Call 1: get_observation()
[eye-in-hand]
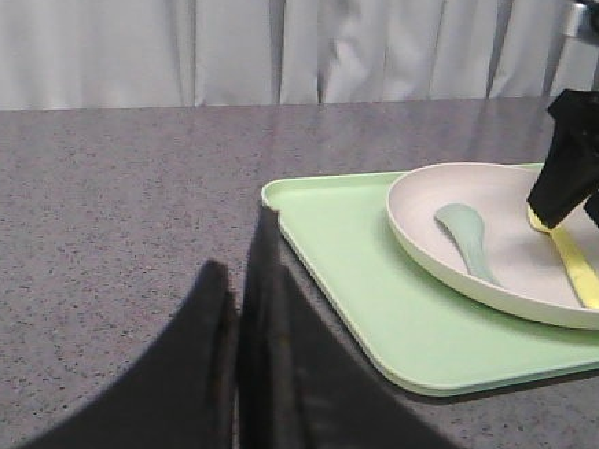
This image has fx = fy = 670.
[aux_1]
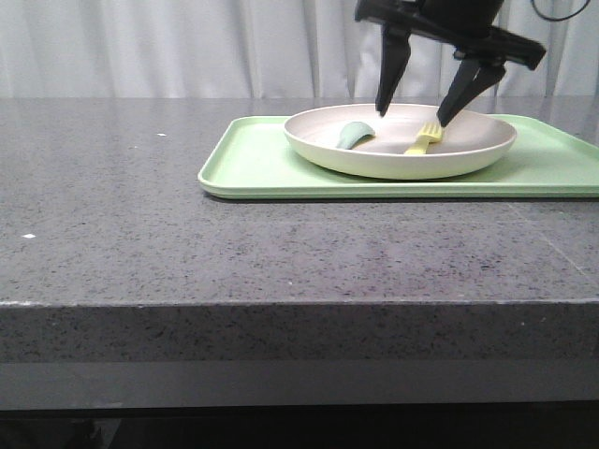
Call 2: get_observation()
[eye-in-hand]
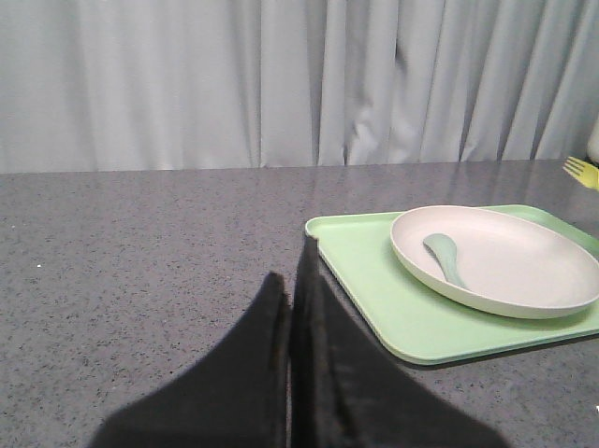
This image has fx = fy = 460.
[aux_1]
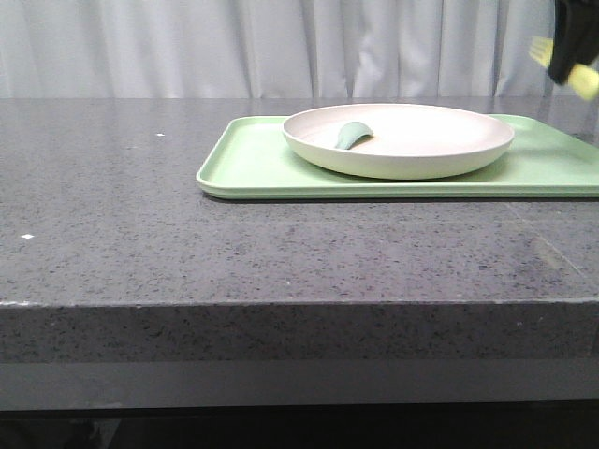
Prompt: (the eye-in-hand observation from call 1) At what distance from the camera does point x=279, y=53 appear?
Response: 82.0 cm

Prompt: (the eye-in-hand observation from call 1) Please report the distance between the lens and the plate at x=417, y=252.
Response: 48.5 cm

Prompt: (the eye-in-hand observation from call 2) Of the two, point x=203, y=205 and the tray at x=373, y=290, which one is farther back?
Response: Point x=203, y=205

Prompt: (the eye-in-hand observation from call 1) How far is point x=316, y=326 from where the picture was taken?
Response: 9.7 cm

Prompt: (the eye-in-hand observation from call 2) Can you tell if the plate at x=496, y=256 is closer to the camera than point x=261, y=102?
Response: Yes

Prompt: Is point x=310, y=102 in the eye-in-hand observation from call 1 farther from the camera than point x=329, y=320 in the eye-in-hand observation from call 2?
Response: Yes

